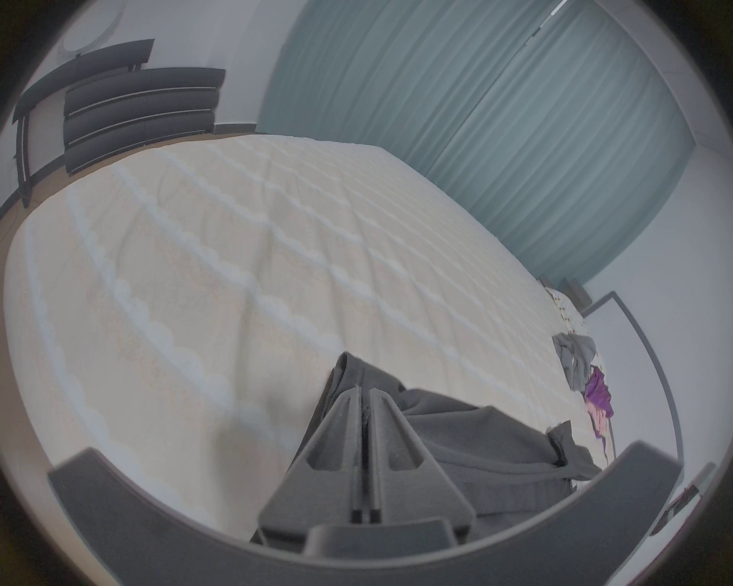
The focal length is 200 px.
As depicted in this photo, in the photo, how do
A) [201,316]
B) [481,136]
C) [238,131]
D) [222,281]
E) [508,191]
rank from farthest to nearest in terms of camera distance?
[238,131]
[508,191]
[481,136]
[222,281]
[201,316]

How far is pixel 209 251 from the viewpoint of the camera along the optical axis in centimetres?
14.8

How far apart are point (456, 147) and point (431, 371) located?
1495 millimetres

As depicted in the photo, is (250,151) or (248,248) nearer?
(248,248)

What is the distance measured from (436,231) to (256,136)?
0.489m

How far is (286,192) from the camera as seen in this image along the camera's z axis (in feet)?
0.846

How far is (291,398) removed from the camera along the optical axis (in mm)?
120

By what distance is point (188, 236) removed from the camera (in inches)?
5.65

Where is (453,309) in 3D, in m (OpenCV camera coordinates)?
(0.133, 0.025, 0.283)

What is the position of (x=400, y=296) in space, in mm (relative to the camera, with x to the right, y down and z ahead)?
(43, 4, 239)

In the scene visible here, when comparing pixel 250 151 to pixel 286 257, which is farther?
pixel 250 151

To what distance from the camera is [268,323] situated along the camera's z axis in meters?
0.142

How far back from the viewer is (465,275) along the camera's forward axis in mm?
385

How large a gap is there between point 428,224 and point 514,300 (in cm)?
33.4

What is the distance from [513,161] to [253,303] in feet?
5.392

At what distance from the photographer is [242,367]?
0.115m

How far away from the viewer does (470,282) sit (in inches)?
14.93

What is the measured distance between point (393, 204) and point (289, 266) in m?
0.332

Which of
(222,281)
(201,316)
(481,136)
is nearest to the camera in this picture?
(201,316)

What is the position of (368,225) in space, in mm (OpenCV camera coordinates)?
(4, -109, 309)

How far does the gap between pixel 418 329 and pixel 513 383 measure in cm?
20.3

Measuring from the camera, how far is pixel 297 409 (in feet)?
0.384

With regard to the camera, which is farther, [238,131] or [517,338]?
[238,131]
